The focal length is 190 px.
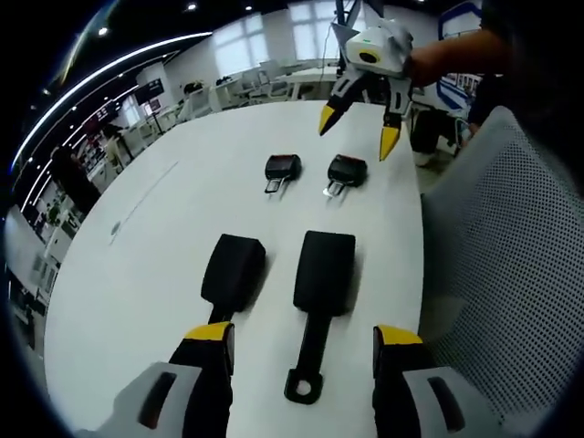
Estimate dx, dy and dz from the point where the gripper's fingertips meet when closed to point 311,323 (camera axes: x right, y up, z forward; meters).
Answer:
(0.005, -0.021, 0.042)

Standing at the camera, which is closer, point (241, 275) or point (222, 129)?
point (241, 275)

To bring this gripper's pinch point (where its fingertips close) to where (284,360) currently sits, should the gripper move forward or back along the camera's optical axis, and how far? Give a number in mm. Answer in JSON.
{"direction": "forward", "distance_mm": 28}

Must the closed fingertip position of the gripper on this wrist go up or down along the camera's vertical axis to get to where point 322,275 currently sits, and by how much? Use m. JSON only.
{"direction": "up", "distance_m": 0.023}

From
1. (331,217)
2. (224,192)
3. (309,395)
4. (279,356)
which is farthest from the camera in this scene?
(224,192)

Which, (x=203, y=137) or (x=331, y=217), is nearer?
(x=331, y=217)

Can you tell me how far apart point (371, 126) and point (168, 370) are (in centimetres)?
51.0

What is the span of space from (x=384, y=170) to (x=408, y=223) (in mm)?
111

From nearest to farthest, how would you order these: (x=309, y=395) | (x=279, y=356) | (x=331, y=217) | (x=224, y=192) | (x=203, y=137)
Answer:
(x=309, y=395)
(x=279, y=356)
(x=331, y=217)
(x=224, y=192)
(x=203, y=137)

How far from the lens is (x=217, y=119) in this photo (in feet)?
1.932

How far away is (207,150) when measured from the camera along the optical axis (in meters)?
0.409

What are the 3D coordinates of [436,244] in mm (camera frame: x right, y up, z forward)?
(174, -14, 206)

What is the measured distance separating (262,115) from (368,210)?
1.600 feet

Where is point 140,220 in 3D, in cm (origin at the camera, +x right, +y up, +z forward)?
(-32.4, 2.6, 28.9)

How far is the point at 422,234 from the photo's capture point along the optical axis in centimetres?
20.3

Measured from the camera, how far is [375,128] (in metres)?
0.384

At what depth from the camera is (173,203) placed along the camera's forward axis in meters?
0.298

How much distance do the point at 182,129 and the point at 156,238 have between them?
666 mm

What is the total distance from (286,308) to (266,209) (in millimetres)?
135

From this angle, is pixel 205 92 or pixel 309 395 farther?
pixel 205 92

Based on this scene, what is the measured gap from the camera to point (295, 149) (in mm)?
344

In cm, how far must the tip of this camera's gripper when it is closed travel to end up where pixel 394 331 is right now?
5.5

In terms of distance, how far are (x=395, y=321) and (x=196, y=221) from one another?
285 mm

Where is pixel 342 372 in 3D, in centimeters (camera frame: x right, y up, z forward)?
(3.5, -11.9, 13.2)

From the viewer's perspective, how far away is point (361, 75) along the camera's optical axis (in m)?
0.201

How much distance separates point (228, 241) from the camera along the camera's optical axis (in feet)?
0.622

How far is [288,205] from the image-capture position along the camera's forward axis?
0.253 meters
